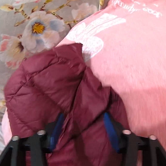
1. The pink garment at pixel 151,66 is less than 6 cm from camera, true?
No.
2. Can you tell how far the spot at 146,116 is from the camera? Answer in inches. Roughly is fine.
It's about 4 in away.
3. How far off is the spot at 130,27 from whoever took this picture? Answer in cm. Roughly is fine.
Around 18 cm.
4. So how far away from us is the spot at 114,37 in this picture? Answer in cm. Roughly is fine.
Looks like 20 cm.
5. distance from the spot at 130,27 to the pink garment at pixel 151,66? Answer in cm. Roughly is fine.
About 13 cm, straight-line.
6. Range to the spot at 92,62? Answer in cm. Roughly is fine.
Depth: 21 cm.
